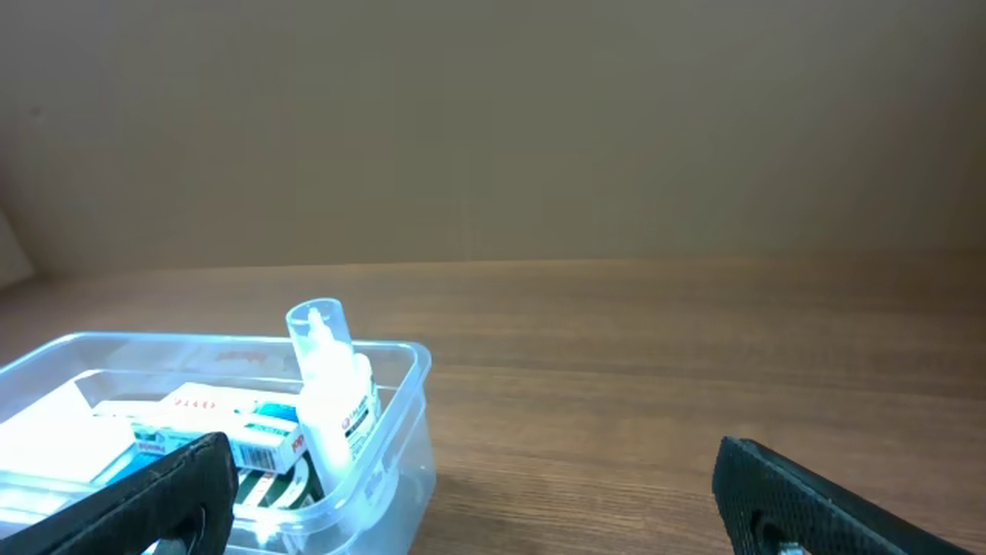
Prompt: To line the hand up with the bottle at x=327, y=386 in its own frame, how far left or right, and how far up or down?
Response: Move the gripper 0.089 m left and 0.096 m down.

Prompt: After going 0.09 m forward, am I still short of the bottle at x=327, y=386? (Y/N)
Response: Y

